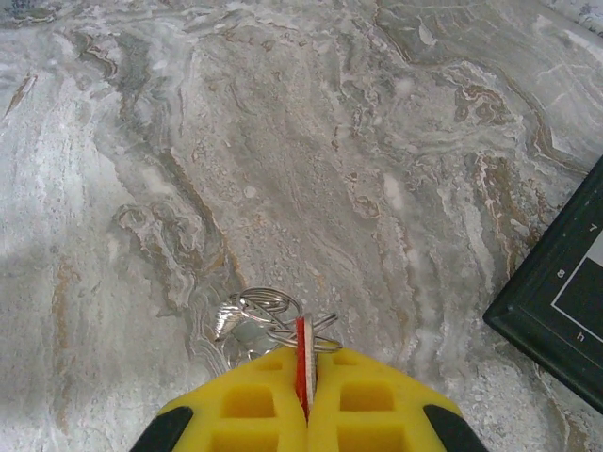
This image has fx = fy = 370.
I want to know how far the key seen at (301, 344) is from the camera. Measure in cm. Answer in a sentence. Looking through the camera, the key seen at (301, 344) is about 7.6 cm away.
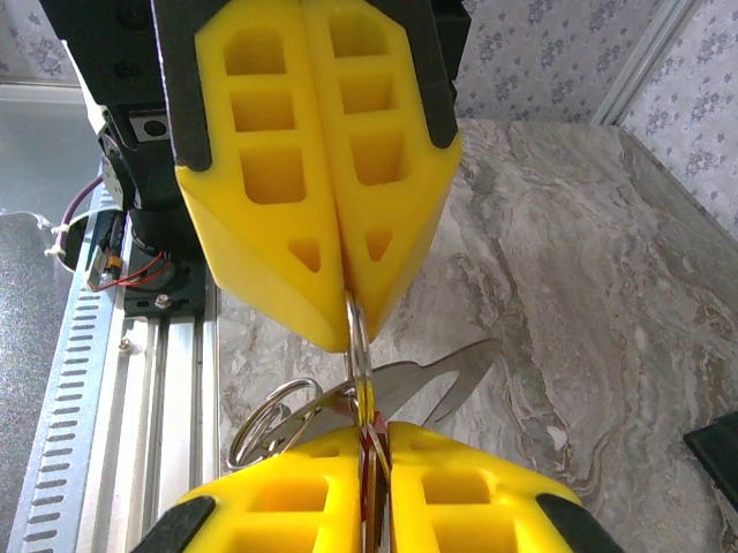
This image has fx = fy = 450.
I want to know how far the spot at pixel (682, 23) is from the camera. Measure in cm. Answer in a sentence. Looking through the camera, the spot at pixel (682, 23) is about 72.7 cm away.
